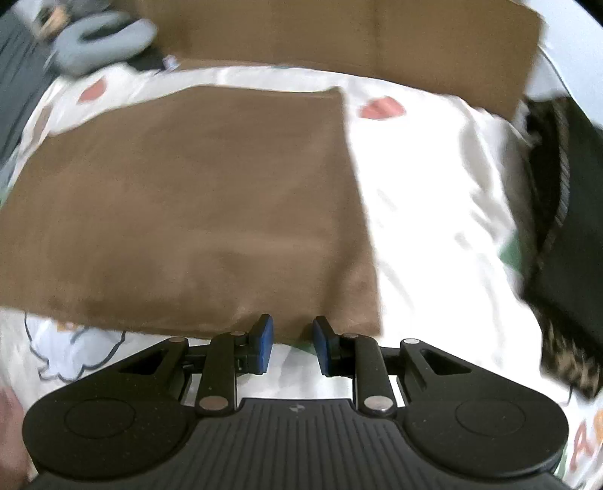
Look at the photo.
[request] Tell me which of pixel column 104, row 101 and pixel column 242, row 179 sits nearer to the lens. Answer in a sentence.
[reply] Comparing how far pixel column 104, row 101 and pixel column 242, row 179 are from the camera, the nearer is pixel column 242, row 179.
[request] How much is the distance from pixel column 104, row 101 to pixel column 242, row 179? Round it. Answer in a sentence.
[reply] The 3D distance between pixel column 104, row 101 and pixel column 242, row 179 comes to 41cm.
[request] what is distance of pixel column 228, row 387 to the camera
Round it. Answer in a sentence.
[reply] Seen from the camera, pixel column 228, row 387 lies at a depth of 6cm.
